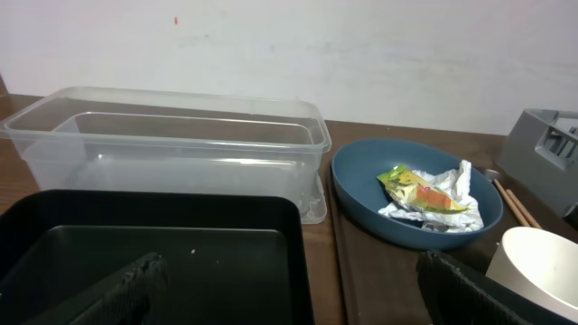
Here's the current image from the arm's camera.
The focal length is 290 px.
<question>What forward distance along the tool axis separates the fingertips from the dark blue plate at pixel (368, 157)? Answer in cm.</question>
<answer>32.4</answer>
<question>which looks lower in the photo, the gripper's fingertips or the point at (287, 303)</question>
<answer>the point at (287, 303)</answer>
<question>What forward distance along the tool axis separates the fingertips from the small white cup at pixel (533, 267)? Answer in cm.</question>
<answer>10.7</answer>
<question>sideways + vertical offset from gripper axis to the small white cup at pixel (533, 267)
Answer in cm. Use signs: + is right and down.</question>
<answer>20.0, 11.0</answer>
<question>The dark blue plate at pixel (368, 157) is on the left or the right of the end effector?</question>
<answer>right</answer>
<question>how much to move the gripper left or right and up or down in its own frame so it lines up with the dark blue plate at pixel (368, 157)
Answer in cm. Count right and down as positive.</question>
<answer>11.4, 11.2</answer>
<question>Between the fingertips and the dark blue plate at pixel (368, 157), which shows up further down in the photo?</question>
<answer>the fingertips</answer>
